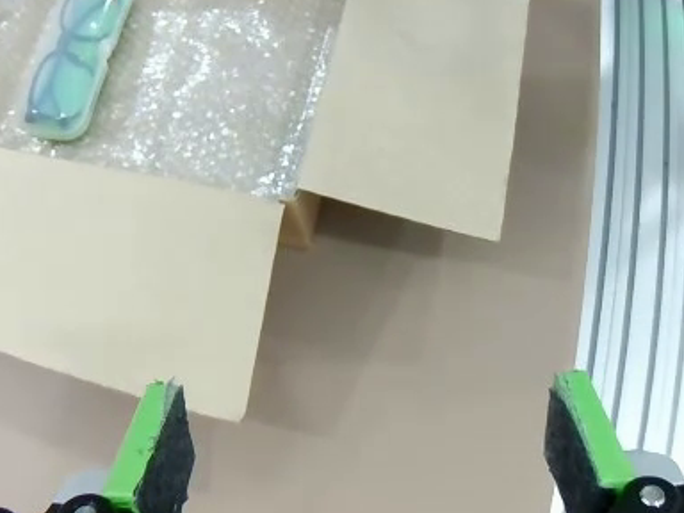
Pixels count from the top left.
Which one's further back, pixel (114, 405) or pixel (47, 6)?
Pixel (47, 6)
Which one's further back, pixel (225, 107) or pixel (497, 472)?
Pixel (225, 107)
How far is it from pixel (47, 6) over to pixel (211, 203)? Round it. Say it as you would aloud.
Thirty-two centimetres
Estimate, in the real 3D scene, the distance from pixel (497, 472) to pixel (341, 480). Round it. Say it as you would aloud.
Ten centimetres
